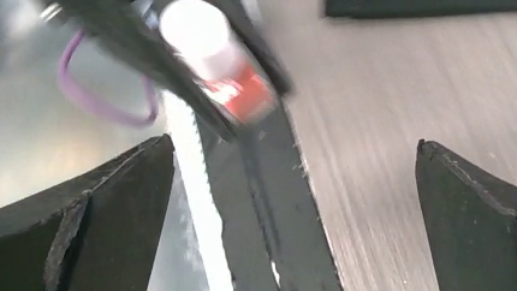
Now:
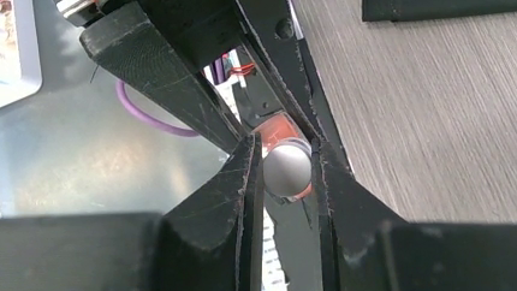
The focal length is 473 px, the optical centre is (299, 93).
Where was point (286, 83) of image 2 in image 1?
moved
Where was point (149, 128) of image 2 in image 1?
[97, 119]
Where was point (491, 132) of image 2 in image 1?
[446, 133]
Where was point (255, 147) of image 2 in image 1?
moved
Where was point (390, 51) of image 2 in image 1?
[349, 48]
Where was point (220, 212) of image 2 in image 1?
on the gripper
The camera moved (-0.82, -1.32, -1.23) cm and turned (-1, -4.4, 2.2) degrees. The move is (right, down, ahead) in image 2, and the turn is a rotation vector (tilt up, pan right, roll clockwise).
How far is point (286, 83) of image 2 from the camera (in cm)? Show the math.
Match in image 1: it moved, so can't triangulate
Depth by eye ≈ 19.1 cm
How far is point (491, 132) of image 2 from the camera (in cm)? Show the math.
Match in image 1: (446, 133)
Lens distortion: small
With the camera's turn undone = (446, 133) rotated by (1, 4.4, -2.2) degrees = (488, 119)
Disparity in y = 119 - 132 = -13 px
Pixels from centre = 119 - 93 = 26 px
Depth = (focal length × move down - pixels from centre × move ahead) / disparity = (473 × (-1.32) - 26 × (-1.23)) / (-13) = (-624.36 - (-31.98)) / (-13) = -592.38 / (-13) = 45.6 cm
